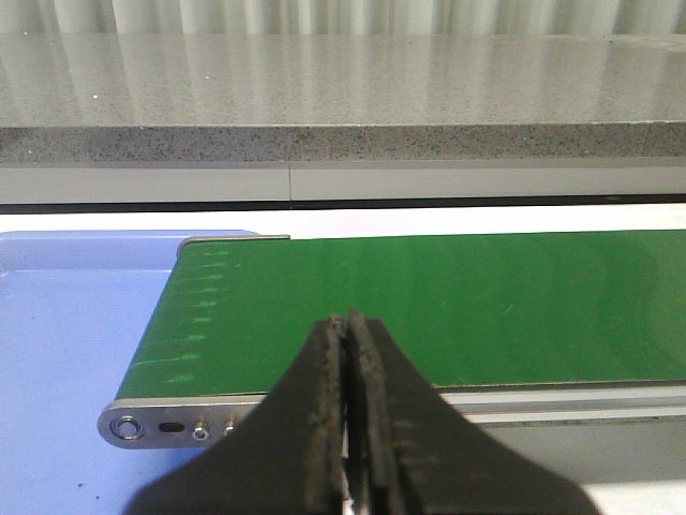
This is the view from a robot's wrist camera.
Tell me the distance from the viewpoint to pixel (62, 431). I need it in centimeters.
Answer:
Somewhere near 30.7 cm.
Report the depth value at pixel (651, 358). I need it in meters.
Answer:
Maybe 0.268 m.
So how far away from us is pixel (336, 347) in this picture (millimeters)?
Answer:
It's 102 mm away.
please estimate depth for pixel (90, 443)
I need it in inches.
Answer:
I'd estimate 11.8 in.
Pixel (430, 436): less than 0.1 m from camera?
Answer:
yes
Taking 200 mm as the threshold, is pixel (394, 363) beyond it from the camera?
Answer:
no
